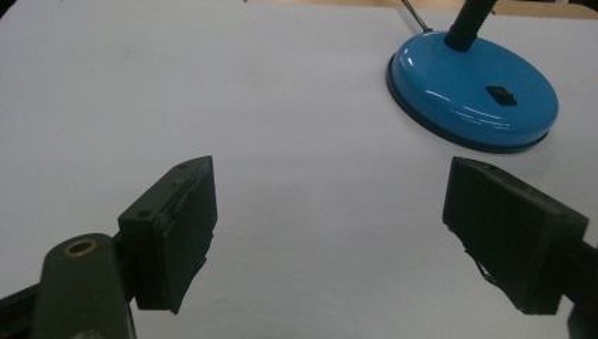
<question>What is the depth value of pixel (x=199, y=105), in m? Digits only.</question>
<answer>0.228</answer>
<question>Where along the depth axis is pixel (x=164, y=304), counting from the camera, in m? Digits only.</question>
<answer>0.068</answer>
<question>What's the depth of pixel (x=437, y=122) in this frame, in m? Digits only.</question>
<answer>0.234</answer>
